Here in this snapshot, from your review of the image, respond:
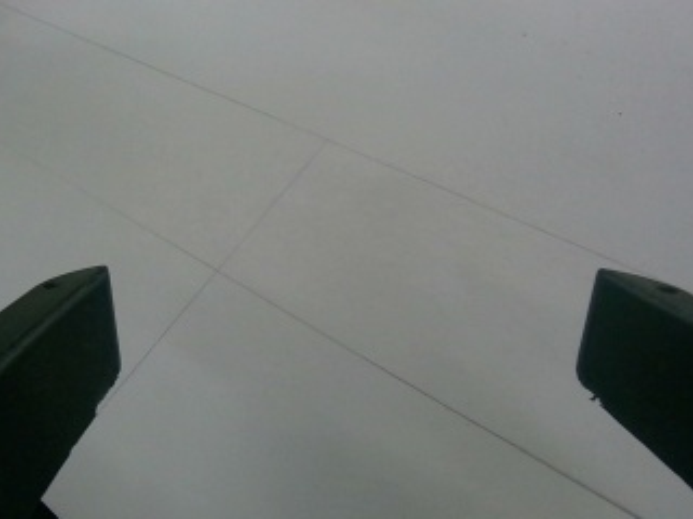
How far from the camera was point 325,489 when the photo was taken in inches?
6.52

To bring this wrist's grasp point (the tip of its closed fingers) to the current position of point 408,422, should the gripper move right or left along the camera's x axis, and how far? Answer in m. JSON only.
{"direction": "right", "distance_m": 0.024}

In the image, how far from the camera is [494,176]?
0.236 metres

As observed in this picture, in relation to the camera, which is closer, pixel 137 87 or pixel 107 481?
pixel 107 481

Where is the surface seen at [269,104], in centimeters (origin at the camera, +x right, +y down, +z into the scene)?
(-4.4, -8.8, 26.3)

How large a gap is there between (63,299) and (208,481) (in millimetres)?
122

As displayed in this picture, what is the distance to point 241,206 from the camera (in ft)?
0.747

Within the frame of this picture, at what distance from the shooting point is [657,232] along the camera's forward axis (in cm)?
21.9

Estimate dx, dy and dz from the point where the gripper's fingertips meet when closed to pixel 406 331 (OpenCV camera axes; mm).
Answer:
(26, 23, 83)

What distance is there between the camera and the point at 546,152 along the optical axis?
0.798 feet

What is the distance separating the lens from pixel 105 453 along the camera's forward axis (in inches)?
6.70

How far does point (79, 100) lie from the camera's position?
0.268 metres

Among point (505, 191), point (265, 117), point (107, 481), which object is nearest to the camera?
point (107, 481)

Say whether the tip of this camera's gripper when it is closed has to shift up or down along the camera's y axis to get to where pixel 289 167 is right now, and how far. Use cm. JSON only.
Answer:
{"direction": "up", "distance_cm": 5.4}

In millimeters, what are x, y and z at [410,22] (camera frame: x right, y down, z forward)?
(39, -149, 299)

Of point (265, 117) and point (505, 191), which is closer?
point (505, 191)

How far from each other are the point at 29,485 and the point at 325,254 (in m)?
0.162

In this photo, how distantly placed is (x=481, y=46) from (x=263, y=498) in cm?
26.6

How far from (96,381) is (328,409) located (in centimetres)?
11.5

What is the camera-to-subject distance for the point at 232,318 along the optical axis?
0.198m

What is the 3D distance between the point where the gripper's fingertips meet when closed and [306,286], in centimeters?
9.5

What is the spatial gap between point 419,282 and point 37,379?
6.42 inches

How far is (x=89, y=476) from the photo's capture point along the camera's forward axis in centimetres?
16.6

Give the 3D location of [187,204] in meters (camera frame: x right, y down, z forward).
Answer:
(-0.080, -0.028, 0.229)

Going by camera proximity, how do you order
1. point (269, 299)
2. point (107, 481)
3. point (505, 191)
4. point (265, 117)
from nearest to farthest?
1. point (107, 481)
2. point (269, 299)
3. point (505, 191)
4. point (265, 117)

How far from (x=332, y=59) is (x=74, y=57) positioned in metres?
0.169

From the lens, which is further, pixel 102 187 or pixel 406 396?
pixel 102 187
